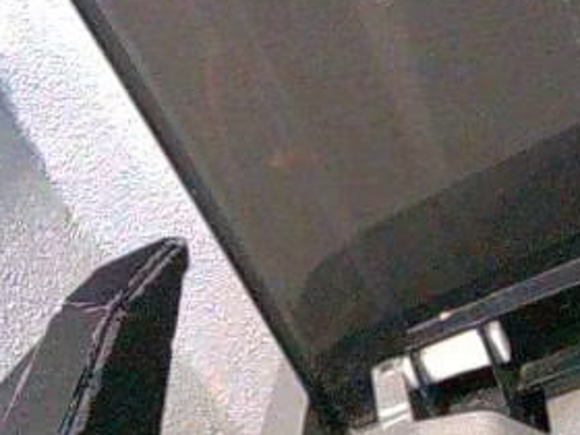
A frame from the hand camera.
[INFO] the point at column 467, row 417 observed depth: 24.9 centimetres
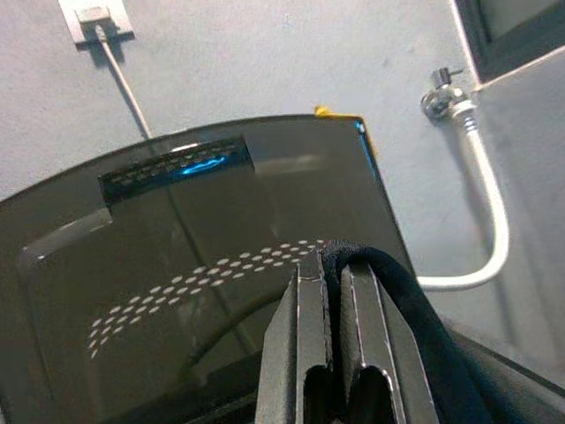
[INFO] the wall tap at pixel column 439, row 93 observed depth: 59.4 centimetres
